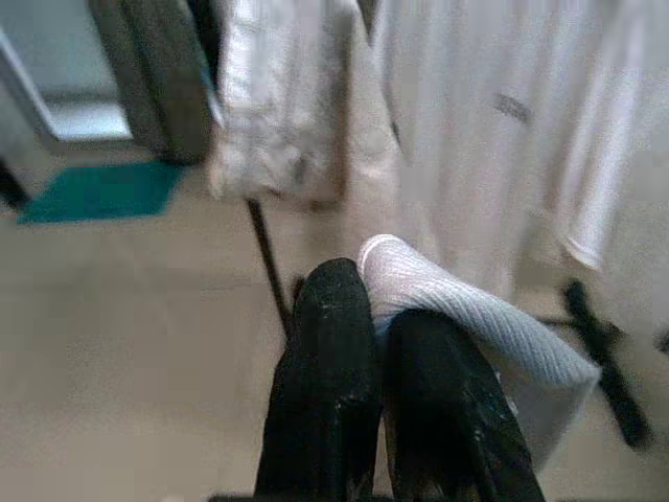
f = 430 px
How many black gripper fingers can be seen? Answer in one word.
Two

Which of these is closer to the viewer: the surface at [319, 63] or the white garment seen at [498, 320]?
white garment seen at [498, 320]

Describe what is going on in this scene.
A black gripper is holding the edge of a white, ribbed-looking piece of fabric. Pale clothes hang in front of it, with dark bars near the floor below them. The floor is beige, and a teal mat lies near a doorway at the upper left.

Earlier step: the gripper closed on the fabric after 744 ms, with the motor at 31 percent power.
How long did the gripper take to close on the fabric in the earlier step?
744 ms

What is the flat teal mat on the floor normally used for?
Wiping or standing feet on

